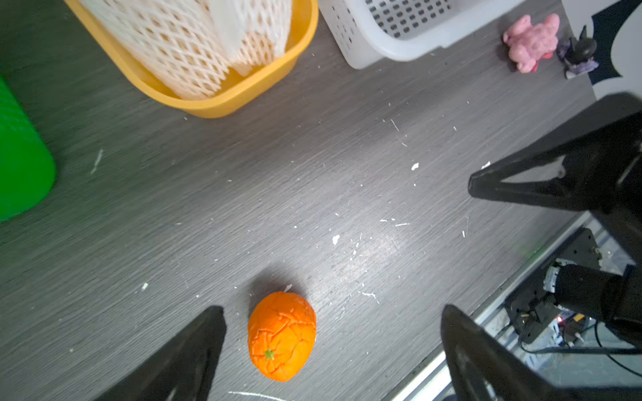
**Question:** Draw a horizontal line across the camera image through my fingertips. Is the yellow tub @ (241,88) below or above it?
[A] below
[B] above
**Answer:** B

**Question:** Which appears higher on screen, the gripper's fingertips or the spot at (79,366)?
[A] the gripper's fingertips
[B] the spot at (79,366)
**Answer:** A

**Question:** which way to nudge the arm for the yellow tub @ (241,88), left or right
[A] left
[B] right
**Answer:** A

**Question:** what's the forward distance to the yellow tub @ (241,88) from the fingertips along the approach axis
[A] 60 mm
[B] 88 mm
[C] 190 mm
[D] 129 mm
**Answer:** D

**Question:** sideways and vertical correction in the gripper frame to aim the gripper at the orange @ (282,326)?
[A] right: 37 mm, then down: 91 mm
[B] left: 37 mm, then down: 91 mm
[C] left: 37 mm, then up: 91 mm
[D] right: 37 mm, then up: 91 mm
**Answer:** B

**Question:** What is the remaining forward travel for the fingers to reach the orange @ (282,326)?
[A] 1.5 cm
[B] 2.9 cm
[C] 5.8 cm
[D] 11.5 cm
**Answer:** C

